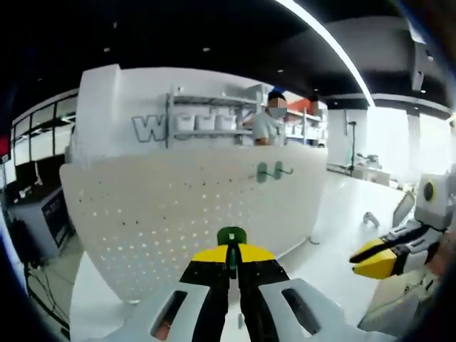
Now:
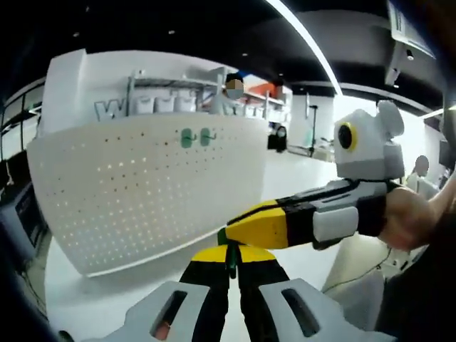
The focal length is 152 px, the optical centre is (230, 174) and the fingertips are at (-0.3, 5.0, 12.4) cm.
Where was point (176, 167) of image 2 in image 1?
[242, 198]
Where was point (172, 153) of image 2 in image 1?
[242, 188]
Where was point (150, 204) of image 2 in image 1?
[206, 233]
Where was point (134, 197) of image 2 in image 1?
[187, 226]
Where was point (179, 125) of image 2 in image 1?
[251, 159]
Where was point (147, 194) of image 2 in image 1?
[203, 223]
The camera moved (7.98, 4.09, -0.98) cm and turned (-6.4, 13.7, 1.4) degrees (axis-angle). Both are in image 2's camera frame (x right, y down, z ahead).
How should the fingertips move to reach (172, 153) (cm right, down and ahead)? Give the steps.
In image 1: (242, 188)
Lens distortion: too large to triangulate
Depth ≈ 31.7 cm
Right of the camera ≈ -12.8 cm
Down from the camera ≈ -4.5 cm
Offset = (right, down, depth) - fingertips = (-12.8, -4.5, 31.7) - (-0.3, 5.0, 12.4) = (-12.5, -9.5, 19.3) cm
Is that point where the fingertips would close? no
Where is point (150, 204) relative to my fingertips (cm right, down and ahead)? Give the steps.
In image 1: (206, 233)
Lens distortion: too large to triangulate
Depth ≈ 31.2 cm
Right of the camera ≈ -18.3 cm
Down from the camera ≈ 7.0 cm
Offset = (right, down, depth) - fingertips = (-18.3, 7.0, 31.2) - (-0.3, 5.0, 12.4) = (-18.0, 2.0, 18.8) cm
Is that point where the fingertips would close? no
